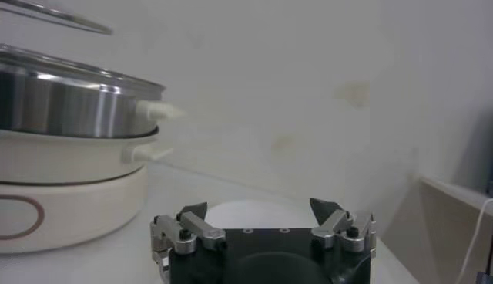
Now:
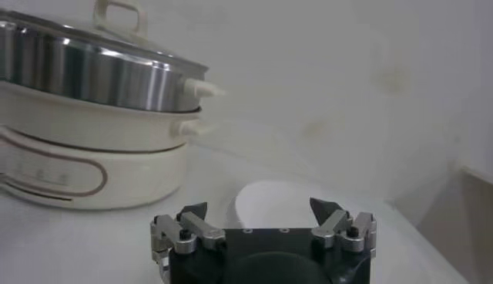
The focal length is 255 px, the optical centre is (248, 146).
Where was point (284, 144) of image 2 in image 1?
[252, 161]
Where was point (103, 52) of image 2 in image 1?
[39, 76]
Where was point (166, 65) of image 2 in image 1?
[116, 89]
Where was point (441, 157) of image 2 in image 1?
[401, 169]
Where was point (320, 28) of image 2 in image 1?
[283, 46]
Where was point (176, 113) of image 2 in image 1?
[130, 138]
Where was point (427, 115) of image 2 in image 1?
[386, 130]
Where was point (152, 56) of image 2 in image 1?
[98, 80]
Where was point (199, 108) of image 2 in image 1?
[156, 129]
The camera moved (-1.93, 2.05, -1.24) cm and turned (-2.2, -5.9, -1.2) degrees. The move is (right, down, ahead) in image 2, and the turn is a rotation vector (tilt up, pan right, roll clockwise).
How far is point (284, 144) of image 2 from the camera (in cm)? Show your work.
Same point in image 1: (252, 161)
Lens distortion: small
Corrected for the turn = (252, 161) rotated by (2.2, 5.9, 1.2) degrees = (278, 152)
Parallax in y = 152 - 144 = 8 px, too small to triangulate
Depth: about 70.9 cm
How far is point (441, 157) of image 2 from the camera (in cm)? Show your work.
Same point in image 1: (401, 169)
Lens distortion: small
Corrected for the turn = (401, 169) rotated by (2.2, 5.9, 1.2) degrees = (438, 164)
Parallax in y = 164 - 157 = 7 px, too small to triangulate
Depth: about 66.3 cm
